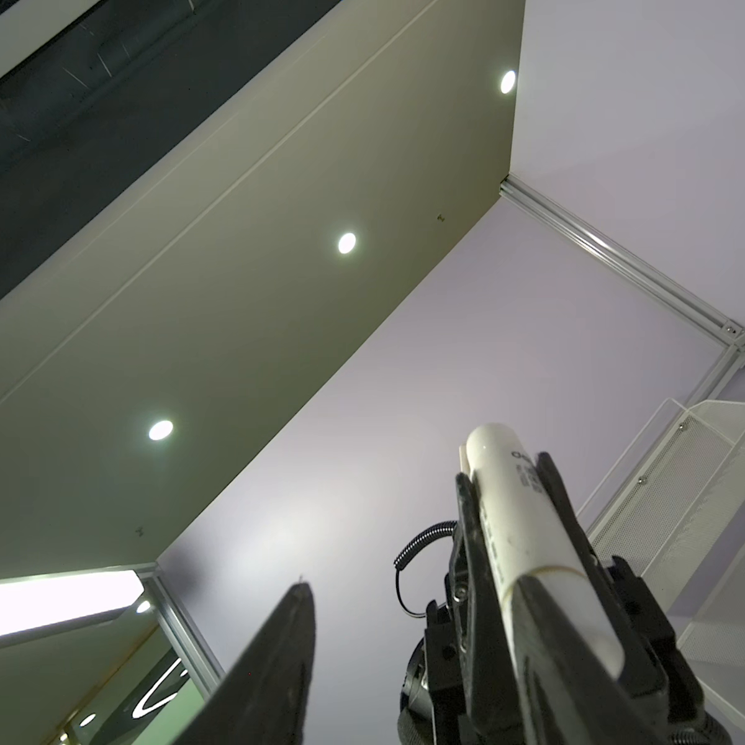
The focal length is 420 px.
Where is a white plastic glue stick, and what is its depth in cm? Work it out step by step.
Location: (531, 547)
Edge pixels: (494, 578), (570, 541)
Size in pixels = √((570 - 494)² + (578 - 541)²) = 85 px
Actual size ≈ 2.3 cm
Depth = focal length × actual size / size in pixels = 420 × 2.3 / 85 = 11.4 cm
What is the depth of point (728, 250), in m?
0.655
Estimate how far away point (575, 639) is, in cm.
7.4
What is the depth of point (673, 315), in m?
0.790
